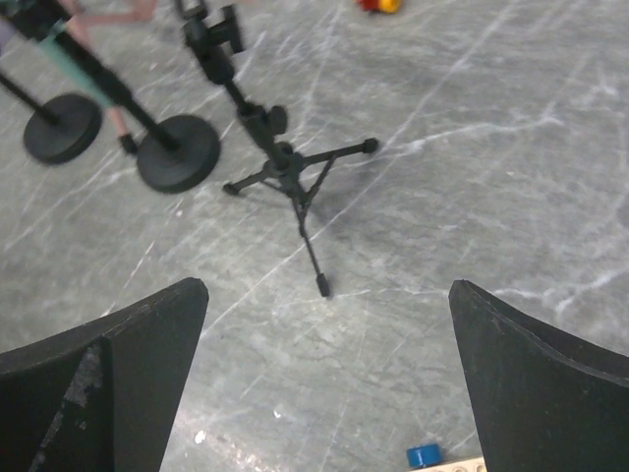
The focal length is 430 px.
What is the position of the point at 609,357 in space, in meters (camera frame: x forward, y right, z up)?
(0.075, 0.055, -0.023)

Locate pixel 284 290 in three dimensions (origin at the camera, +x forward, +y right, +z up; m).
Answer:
(0.437, -0.030, -0.055)

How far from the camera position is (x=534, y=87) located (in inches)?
17.59

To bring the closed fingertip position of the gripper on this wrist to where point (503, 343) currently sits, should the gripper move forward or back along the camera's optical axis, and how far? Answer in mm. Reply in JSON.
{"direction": "back", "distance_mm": 53}

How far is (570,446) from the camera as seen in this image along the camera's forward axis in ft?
0.22

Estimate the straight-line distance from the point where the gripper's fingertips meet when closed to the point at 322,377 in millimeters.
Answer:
268

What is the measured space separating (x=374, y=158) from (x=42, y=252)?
42.4cm

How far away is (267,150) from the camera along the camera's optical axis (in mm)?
355

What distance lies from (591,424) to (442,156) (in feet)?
1.35

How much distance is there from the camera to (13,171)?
62.1 centimetres

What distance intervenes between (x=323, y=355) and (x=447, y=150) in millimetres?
247

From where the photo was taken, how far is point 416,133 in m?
0.47

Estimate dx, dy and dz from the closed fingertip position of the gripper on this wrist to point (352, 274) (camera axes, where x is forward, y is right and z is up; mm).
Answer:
(274, 34, -20)

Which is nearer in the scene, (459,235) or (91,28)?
(459,235)

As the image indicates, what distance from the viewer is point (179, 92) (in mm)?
592

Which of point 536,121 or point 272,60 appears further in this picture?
point 272,60

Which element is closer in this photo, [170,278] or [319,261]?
[319,261]

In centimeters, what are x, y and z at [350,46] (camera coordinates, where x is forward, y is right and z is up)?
(54.0, 4.6, 24.2)

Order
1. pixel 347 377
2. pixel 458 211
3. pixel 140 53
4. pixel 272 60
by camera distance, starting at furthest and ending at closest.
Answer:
pixel 140 53, pixel 272 60, pixel 458 211, pixel 347 377

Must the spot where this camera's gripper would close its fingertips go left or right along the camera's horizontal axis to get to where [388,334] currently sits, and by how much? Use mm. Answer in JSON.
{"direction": "right", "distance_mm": 65}

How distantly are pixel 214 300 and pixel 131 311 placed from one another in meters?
0.35

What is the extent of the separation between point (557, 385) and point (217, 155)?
0.50 m

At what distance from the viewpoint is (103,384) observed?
8.9 centimetres

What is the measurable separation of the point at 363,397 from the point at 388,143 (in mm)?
267

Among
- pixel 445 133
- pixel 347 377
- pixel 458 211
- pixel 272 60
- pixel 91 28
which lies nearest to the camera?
pixel 347 377

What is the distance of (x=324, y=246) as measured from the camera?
0.44 m

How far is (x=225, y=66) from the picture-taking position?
0.904 ft
